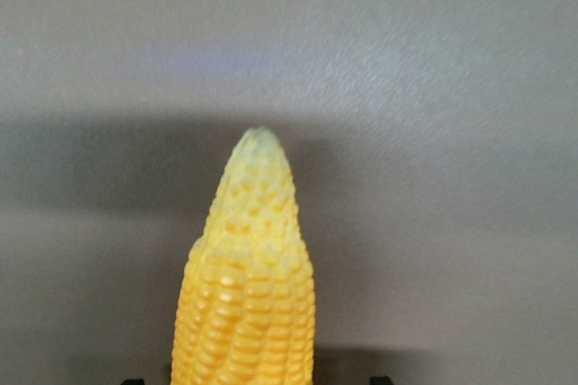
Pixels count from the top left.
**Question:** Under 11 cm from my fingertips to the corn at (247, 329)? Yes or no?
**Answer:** Yes

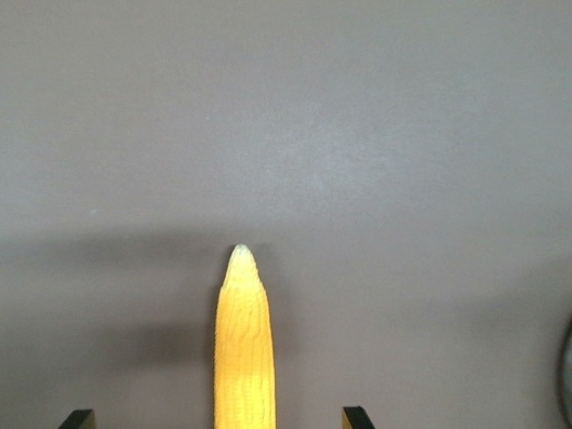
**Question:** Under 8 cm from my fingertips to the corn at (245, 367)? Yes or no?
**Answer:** No

